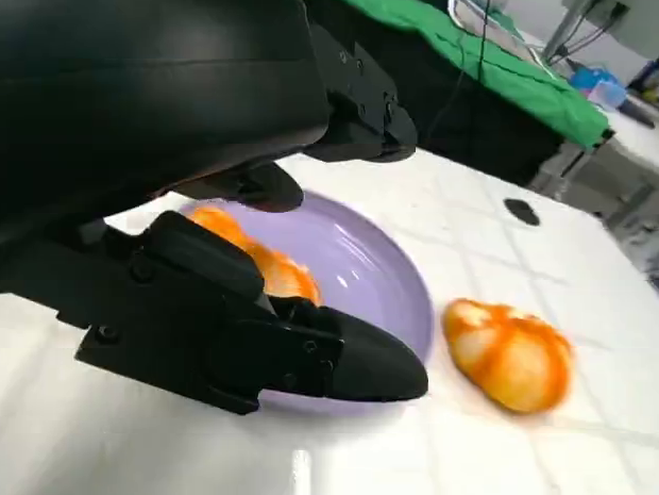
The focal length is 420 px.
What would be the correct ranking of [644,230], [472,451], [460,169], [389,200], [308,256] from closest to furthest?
[472,451] < [308,256] < [389,200] < [460,169] < [644,230]

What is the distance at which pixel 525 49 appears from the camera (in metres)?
1.09

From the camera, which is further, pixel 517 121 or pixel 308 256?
pixel 517 121

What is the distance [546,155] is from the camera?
90.6cm

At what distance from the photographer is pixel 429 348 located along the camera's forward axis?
29.0 cm

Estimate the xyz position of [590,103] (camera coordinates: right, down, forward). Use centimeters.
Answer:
(56.3, -31.1, 88.5)

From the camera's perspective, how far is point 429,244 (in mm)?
436

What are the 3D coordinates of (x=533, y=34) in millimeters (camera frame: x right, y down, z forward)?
(1042, -1094, 2106)

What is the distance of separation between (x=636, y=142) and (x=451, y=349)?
3.311 ft

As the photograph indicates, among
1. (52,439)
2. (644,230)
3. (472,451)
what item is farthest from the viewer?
(644,230)

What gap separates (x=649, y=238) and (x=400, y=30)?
7.719ft

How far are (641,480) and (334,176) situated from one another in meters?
0.38

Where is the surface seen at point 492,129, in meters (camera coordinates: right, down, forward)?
(0.340, -0.247, 0.865)

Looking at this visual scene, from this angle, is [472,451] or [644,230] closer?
[472,451]

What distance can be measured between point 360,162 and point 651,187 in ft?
3.06

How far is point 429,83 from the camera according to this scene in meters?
0.80

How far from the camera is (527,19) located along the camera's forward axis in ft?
6.78

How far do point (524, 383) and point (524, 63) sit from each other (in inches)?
34.71

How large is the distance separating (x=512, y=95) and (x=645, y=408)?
638 millimetres

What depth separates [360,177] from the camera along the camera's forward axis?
484 millimetres

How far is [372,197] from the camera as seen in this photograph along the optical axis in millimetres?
463

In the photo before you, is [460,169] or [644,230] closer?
[460,169]

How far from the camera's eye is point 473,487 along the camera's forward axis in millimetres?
254
